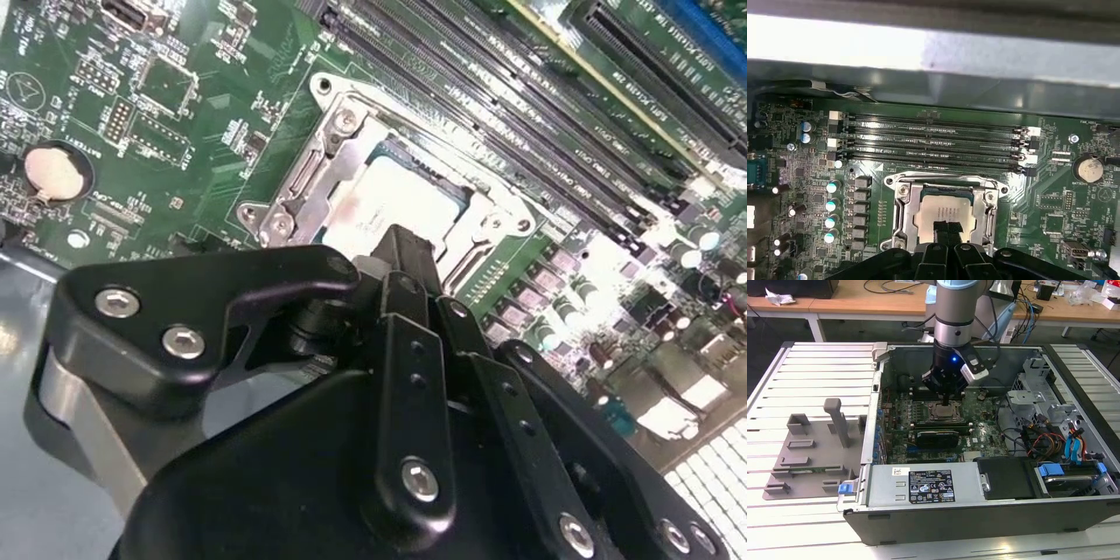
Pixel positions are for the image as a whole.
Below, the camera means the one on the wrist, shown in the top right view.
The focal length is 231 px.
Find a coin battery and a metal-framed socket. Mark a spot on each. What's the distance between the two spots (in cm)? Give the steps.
Coin battery: at (1088, 169), depth ≈ 18.5 cm
Metal-framed socket: at (899, 204), depth ≈ 18.8 cm
Gap across the image ≈ 15.6 cm
Depth gap = 18.8 - 18.5 = 0.3 cm
Distance = √(gap across the image² + depth gap²) = √(15.6² + 0.3²) = 15.6 cm
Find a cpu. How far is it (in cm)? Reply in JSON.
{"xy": [938, 210], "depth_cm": 18.5}
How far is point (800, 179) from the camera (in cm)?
19.2
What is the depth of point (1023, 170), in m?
0.178
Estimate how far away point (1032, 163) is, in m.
0.174
